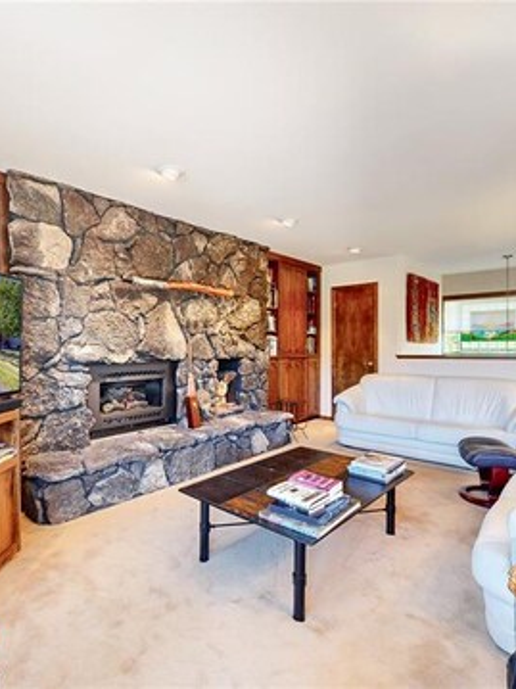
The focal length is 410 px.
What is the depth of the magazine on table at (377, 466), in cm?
237.9
